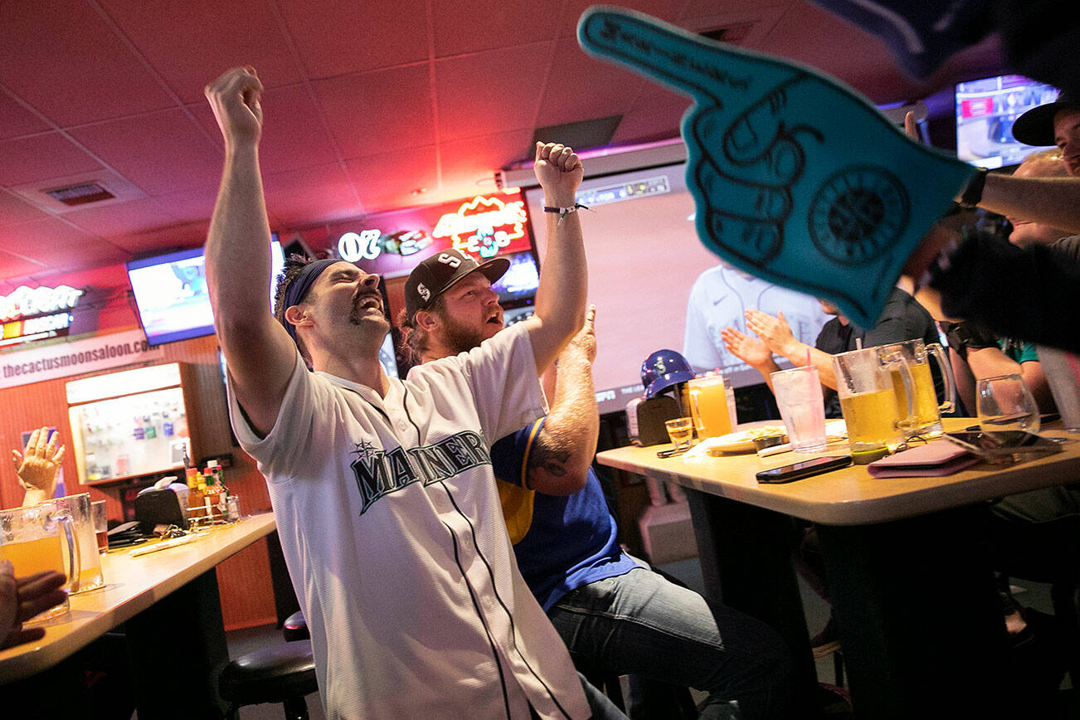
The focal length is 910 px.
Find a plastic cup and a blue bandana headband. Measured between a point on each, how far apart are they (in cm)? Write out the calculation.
Plastic cup: at (801, 407), depth ≈ 159.2 cm
Blue bandana headband: at (304, 287), depth ≈ 176.3 cm
Difference across the image ≈ 93.9 cm
Depth difference = 176.3 - 159.2 = 17.1 cm
Total distance = √(difference across the image² + depth difference²) = √(93.9² + 17.1²) = 95.4 cm
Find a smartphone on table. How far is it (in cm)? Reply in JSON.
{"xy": [803, 469], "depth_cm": 136.0}
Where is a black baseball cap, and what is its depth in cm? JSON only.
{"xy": [445, 276], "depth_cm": 227.5}
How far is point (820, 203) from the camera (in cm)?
82.8
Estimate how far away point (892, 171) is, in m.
0.81
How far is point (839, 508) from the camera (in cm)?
112.2
